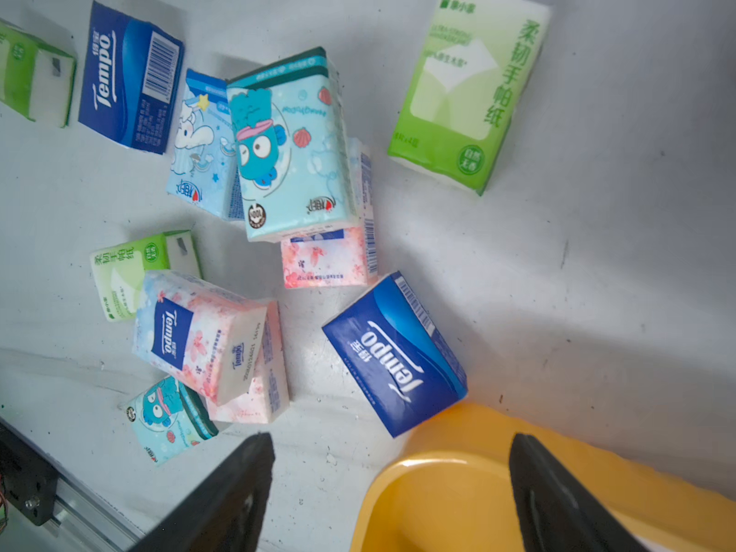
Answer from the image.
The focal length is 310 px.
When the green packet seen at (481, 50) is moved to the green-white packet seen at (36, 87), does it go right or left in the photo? Left.
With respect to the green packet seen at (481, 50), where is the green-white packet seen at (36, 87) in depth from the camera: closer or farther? Farther.
